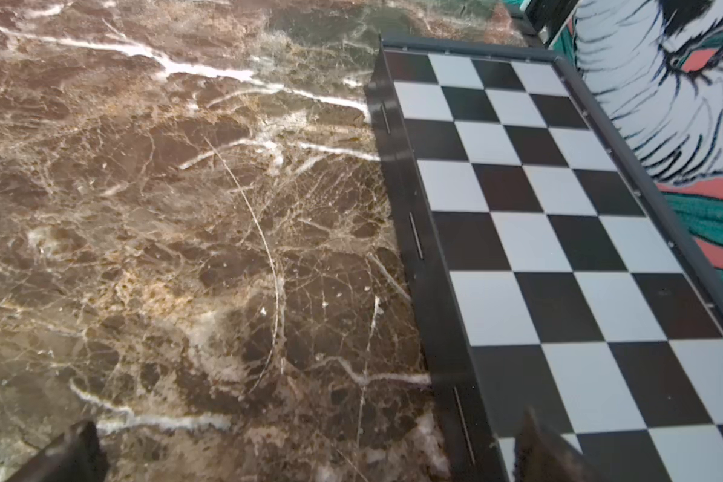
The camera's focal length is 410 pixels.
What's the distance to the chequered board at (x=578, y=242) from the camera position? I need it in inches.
Roughly 7.0 inches.

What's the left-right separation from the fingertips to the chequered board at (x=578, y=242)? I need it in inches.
4.7 inches to the right.

